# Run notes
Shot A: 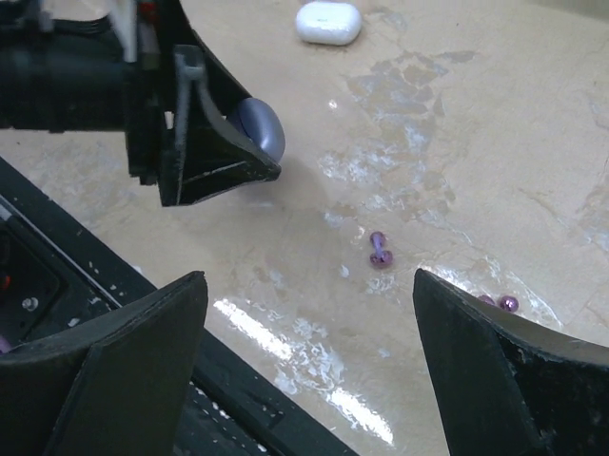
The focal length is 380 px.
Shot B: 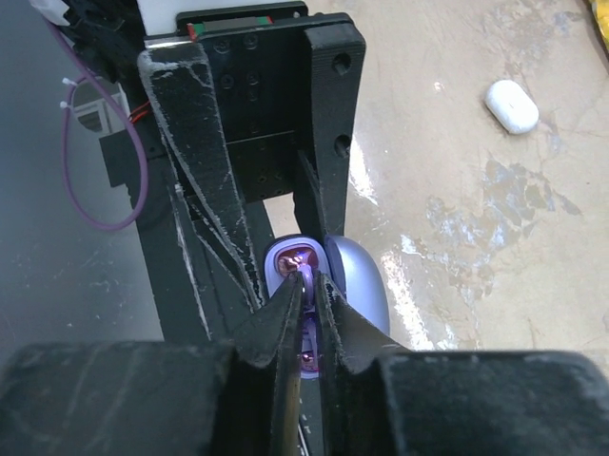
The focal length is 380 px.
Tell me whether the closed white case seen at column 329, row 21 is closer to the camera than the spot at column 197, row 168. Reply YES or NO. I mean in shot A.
NO

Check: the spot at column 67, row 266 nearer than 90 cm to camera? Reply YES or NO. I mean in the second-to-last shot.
YES

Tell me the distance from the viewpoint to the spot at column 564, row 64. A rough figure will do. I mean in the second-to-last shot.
Estimated at 31 cm.

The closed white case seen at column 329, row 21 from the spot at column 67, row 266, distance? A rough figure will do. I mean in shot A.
Close to 36 cm.

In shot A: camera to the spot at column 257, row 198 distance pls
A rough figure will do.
35 cm from the camera.

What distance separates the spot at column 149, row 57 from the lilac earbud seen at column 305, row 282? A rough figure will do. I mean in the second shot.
Just about 9 cm.

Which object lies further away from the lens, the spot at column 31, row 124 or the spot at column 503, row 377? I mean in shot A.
The spot at column 31, row 124 is more distant.

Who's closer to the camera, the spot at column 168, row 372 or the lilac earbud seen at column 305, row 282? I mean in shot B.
The nearer one is the spot at column 168, row 372.

